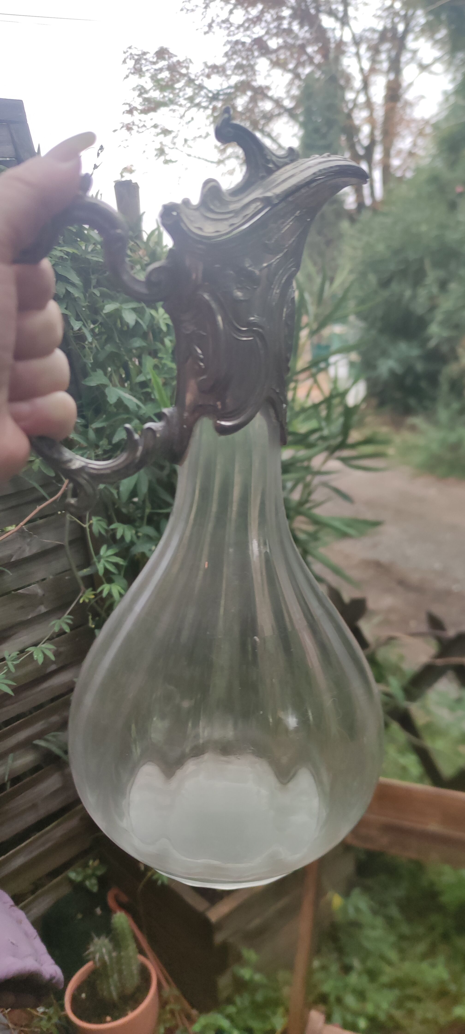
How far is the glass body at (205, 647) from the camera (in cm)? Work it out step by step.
Edges: (205, 416), (208, 887)
Real size ≈ 19.7 cm
Size in the image = √((208 - 205)² + (887 - 416)²) = 471 px
Focal length ≈ 650 px
Distance from the camera = focal length × real size / size in the image = 650 × 19.7 / 471 = 27.2 cm
